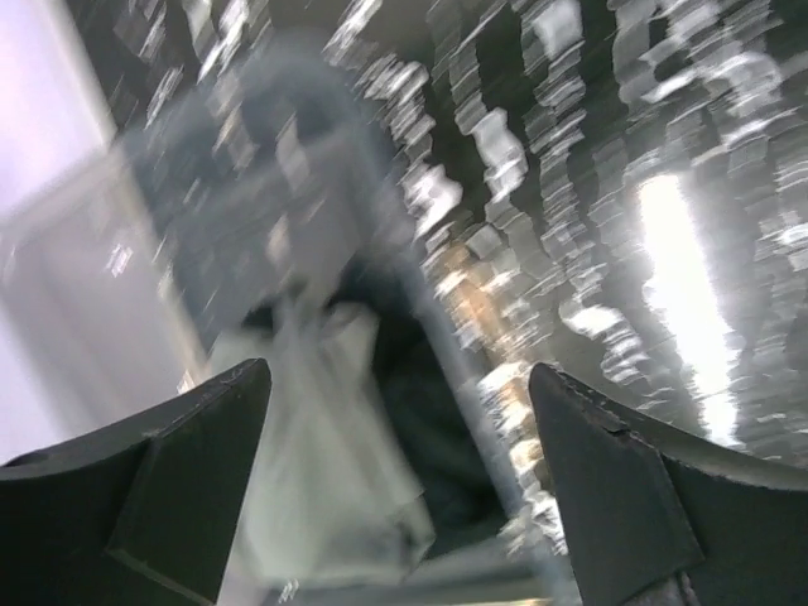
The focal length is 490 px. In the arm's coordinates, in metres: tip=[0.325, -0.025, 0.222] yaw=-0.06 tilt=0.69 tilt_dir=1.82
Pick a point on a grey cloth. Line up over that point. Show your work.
Grey cloth: at (335, 514)
Going straight down, the gripper lands at: (474, 275)
Offset right in the picture ~ -0.073 m
Offset up in the picture ~ -0.147 m
Picture right, in the arm's axes = (cos(yaw), sin(yaw)) = (cos(-0.06), sin(-0.06)) = (0.998, -0.060)
Picture up, in the arm's axes = (-sin(yaw), cos(yaw)) = (0.060, 0.998)
Move = offset right * picture right + offset up * picture up = -0.073 * (0.998, -0.060) + (-0.147) * (0.060, 0.998) = (-0.082, -0.142) m
Target = tip + move = (0.325, -0.025) + (-0.082, -0.142) = (0.243, -0.167) m
Length of the move = sqrt((-0.082)**2 + (-0.142)**2) = 0.164 m
Lined up already (within 0.02 m)? 0.164 >= 0.02, so no
